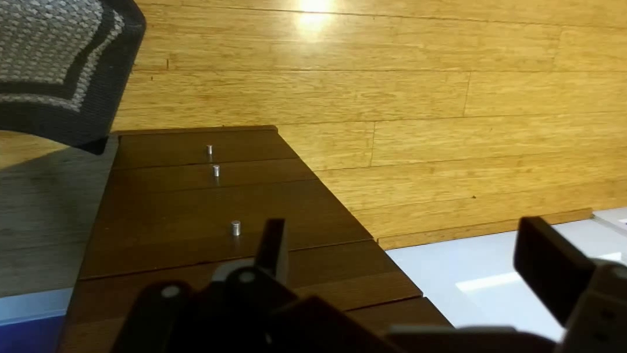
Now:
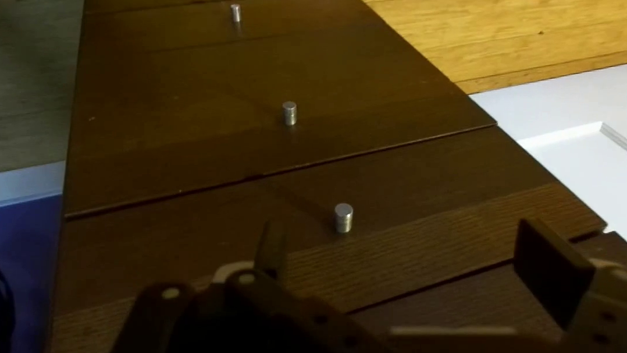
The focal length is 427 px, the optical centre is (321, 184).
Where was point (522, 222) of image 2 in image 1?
on the gripper
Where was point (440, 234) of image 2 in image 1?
[316, 295]
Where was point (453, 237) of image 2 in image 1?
[324, 297]
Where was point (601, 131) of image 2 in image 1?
hidden
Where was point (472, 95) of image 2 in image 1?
[422, 244]
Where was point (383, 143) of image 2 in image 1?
[294, 247]
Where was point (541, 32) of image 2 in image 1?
[473, 196]
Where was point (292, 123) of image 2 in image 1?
[237, 234]
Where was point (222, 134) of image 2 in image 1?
[190, 239]
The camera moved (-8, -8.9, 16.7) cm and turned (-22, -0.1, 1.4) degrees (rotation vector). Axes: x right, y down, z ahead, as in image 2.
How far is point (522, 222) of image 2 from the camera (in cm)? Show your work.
Same point in image 1: it moves with the camera, so can't triangulate
Depth ≈ 15.8 cm
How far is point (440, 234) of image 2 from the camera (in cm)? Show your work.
Same point in image 1: (316, 295)
Lens distortion: small
With the camera's turn undone = (316, 295) rotated by (22, 0.1, -1.4) degrees = (318, 128)
Parallax in x = 318 - 440 = -122 px
Pixels from centre = 318 - 321 = -3 px
Depth = (focal length × move right - pixels from centre × move ahead) / parallax = (427 × (-8) - (-3) × 16.7) / (-122) = (-3416 - (-50.1)) / (-122) = -3365.9 / (-122) = 27.6 cm
